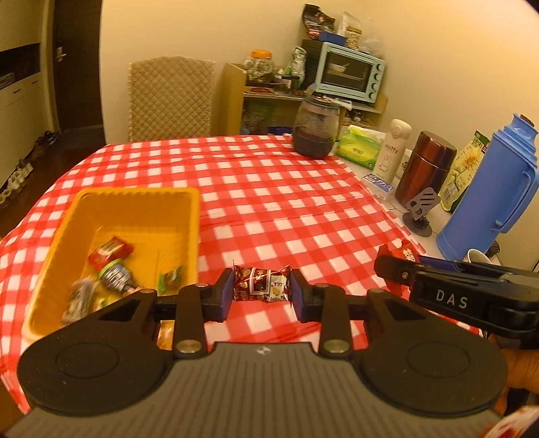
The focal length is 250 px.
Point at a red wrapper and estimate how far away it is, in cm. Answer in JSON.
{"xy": [253, 283], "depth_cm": 14.5}
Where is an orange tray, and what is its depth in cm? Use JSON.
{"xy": [158, 221], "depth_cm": 39.8}
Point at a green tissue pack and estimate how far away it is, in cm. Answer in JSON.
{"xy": [360, 143], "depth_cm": 71.7}
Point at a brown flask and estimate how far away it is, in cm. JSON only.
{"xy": [433, 154], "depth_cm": 48.9}
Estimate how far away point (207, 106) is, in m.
1.185
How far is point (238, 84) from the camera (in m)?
1.087
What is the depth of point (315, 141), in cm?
66.6
